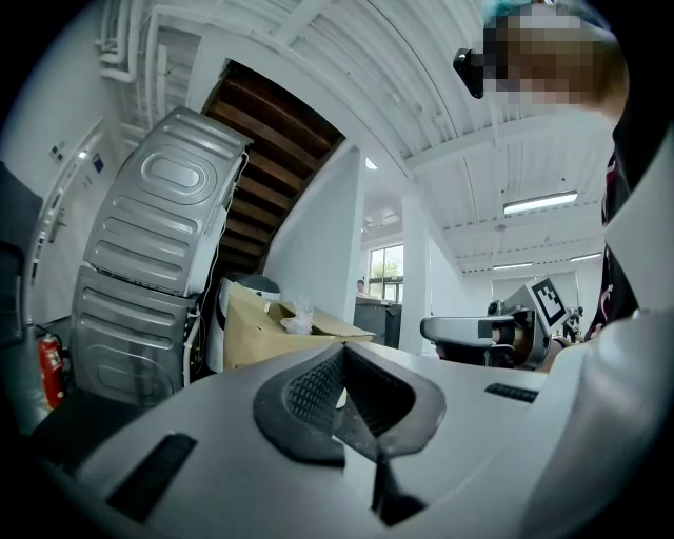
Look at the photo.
I'd like to know the distance between the spot at pixel (x=476, y=287) and the box at (x=263, y=328). Give it in centimetres. Just the number.

688.1

I'd like to know the distance between the spot at pixel (x=269, y=231) and the spot at pixel (x=344, y=122). Give it in centimetres. Just the number.

150.0

I'd like to know the distance between the spot at pixel (x=244, y=147) and the spot at pixel (x=216, y=212). Give it in centimetres. Just the number.

38.2

I'd like to know the distance between the spot at pixel (x=317, y=124) and the spot at pixel (x=469, y=176). Give it in centimetres. Just the number.

191.6

The spot at pixel (x=344, y=122) farther than the box at (x=263, y=328) by (centimetres)? Just the number.

61.9

